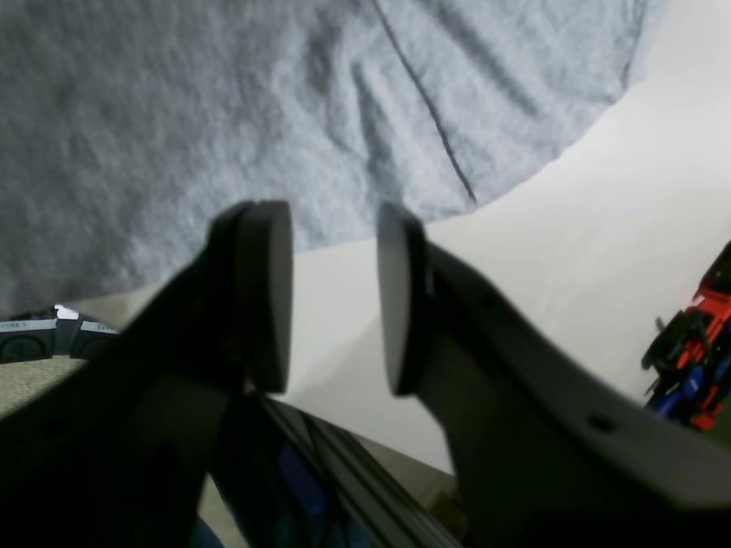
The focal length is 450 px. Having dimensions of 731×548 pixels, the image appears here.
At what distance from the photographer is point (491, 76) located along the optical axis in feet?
0.783

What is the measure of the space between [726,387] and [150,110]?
2.685 ft

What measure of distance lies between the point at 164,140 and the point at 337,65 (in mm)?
78

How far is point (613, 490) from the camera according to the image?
0.049m

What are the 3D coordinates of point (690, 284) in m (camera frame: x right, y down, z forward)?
(0.374, 0.011, 0.543)

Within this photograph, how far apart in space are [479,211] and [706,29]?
275 millimetres

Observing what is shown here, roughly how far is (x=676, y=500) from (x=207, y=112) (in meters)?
0.167

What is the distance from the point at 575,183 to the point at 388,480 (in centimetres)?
46.1

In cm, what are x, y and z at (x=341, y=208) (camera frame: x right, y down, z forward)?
(-1.2, -3.1, 21.2)

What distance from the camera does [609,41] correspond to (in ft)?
0.952

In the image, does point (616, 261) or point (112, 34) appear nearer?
point (112, 34)

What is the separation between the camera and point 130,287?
0.164 m

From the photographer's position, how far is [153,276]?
0.168m

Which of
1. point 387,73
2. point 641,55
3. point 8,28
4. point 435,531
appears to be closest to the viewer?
point 8,28

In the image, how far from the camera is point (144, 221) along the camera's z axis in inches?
6.26

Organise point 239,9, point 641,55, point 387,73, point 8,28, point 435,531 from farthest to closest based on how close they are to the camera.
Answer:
point 435,531, point 641,55, point 387,73, point 239,9, point 8,28

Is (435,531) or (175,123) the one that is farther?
(435,531)

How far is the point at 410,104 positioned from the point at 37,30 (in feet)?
0.492

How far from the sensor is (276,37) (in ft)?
0.545

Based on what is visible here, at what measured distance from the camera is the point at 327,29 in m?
0.177

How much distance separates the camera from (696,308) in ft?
1.832

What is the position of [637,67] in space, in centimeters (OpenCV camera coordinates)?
(18.7, -14.3, 32.0)

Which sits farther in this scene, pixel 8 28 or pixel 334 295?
pixel 334 295
